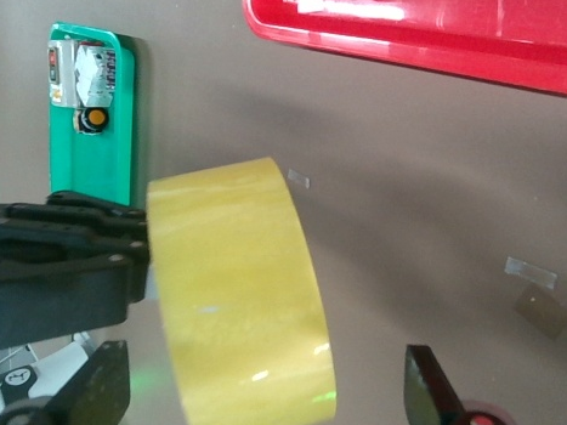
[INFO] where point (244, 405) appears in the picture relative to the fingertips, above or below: below
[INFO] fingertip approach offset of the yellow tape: 0.6 cm
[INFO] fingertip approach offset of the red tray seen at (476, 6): 15.1 cm
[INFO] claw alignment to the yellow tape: 0.9 cm left, 0.4 cm up
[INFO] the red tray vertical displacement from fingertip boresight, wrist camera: 15.6 cm up
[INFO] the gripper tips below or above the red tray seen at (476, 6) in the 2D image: below
